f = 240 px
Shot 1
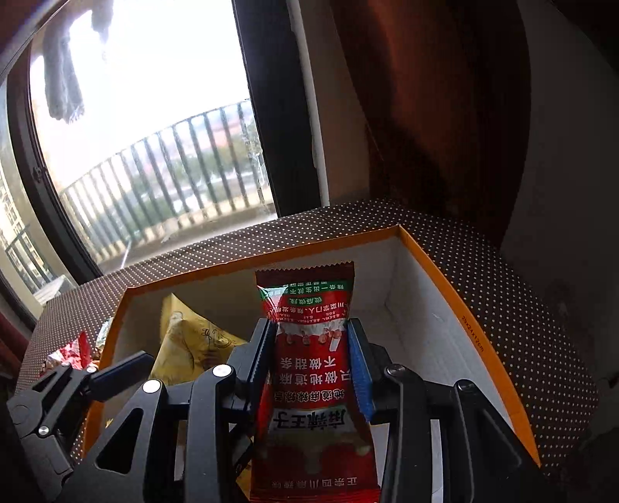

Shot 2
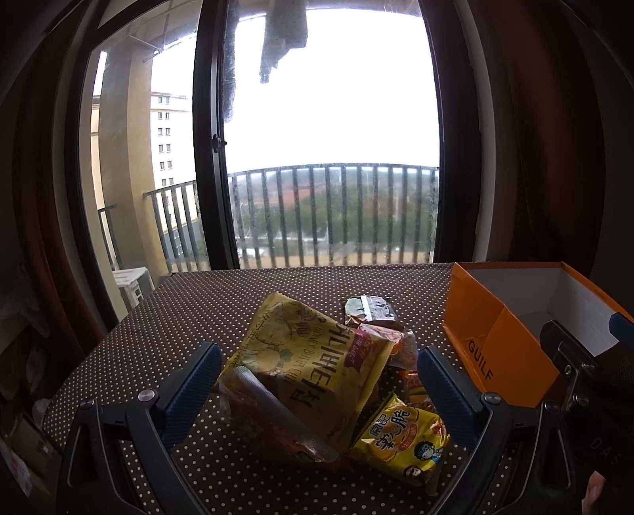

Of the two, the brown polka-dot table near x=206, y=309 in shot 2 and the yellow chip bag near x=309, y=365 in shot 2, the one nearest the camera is the yellow chip bag.
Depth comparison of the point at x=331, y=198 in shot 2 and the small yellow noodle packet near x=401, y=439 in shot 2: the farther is the point at x=331, y=198 in shot 2.
